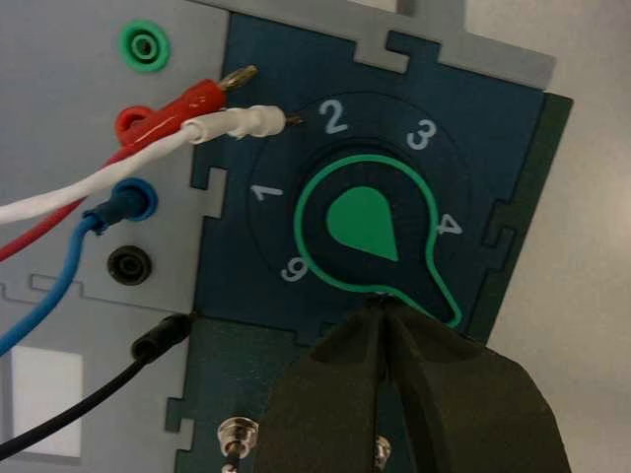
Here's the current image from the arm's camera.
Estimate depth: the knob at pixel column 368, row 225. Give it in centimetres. 12.4
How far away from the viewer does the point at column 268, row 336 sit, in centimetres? 15.8
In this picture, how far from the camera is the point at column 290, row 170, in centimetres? 13.8
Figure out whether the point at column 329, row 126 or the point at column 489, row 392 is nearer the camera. point at column 489, row 392
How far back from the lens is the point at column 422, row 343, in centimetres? 9.9
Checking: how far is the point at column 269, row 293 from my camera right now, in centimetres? 15.2
